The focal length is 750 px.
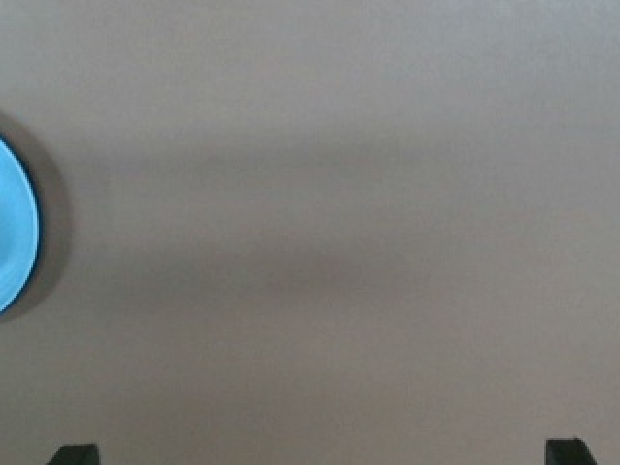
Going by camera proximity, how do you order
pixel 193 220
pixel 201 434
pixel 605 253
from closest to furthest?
pixel 605 253 → pixel 193 220 → pixel 201 434

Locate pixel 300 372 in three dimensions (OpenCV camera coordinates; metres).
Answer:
(-0.007, 0.119, 0.660)

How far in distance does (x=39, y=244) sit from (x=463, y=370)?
37.8 centimetres

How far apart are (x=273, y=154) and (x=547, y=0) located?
0.813 feet

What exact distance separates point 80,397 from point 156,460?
0.09m

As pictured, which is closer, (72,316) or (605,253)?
(605,253)

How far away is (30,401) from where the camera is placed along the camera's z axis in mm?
710

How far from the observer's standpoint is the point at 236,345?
26.11 inches

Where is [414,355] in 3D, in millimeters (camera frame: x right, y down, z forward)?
(90, 103, 639)

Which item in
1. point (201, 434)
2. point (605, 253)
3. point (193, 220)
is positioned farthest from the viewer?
point (201, 434)

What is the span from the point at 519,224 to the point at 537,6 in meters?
0.17

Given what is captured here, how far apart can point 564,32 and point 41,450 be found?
0.58m

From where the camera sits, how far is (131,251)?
65.8cm

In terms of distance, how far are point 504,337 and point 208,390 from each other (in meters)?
0.26

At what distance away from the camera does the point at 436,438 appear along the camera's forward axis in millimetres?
655

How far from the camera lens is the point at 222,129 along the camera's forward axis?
61.9 cm

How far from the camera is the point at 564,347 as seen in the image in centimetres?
61.6

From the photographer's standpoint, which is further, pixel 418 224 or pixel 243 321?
pixel 243 321

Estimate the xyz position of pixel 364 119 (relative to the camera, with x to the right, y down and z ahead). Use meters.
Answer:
(0.044, -0.090, 0.597)

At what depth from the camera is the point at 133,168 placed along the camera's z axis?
64.0cm

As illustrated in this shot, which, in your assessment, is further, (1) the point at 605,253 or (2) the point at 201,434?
(2) the point at 201,434

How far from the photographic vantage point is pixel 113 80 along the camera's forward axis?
2.047 ft

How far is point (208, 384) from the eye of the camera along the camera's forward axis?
677mm
